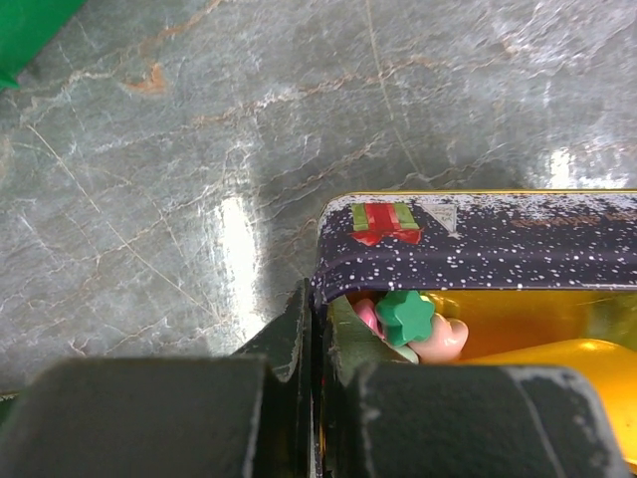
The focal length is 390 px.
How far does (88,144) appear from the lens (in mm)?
179

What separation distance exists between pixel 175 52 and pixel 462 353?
186 millimetres

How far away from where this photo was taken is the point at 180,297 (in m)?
0.196

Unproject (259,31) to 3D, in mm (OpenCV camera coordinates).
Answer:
(-29, -95, 176)

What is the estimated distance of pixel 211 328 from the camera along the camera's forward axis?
20.1 cm

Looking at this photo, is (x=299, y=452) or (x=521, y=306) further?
(x=521, y=306)

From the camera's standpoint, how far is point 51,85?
173mm

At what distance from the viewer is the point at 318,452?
4.12 inches

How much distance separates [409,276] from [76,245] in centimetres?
16.8

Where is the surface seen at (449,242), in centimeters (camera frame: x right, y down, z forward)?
(3.4, 0.1, 10.5)

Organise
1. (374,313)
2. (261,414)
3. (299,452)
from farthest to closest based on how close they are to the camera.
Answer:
(374,313) → (299,452) → (261,414)

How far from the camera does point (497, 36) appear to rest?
0.184 meters

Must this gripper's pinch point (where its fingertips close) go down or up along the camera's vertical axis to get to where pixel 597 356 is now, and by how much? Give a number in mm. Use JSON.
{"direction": "down", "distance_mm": 35}

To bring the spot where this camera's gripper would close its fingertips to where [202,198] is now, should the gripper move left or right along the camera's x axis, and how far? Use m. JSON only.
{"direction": "left", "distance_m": 0.057}

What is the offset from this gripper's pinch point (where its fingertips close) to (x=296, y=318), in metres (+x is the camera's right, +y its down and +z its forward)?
(-0.006, 0.002, -0.047)

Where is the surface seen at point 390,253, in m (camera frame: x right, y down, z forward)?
(0.017, 0.003, 0.102)

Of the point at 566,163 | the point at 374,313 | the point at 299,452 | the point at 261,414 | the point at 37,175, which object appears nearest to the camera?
the point at 261,414

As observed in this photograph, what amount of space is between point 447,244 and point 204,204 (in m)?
0.125

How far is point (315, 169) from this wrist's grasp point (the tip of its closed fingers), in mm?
67

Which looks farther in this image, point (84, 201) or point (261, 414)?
point (84, 201)

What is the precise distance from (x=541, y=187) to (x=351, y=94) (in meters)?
0.110

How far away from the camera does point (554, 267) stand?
95 mm

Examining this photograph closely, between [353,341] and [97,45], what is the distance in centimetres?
17.4

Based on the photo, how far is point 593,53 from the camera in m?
0.190

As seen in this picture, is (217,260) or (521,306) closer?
(521,306)

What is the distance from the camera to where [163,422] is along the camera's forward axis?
30mm

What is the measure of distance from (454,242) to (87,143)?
169 mm
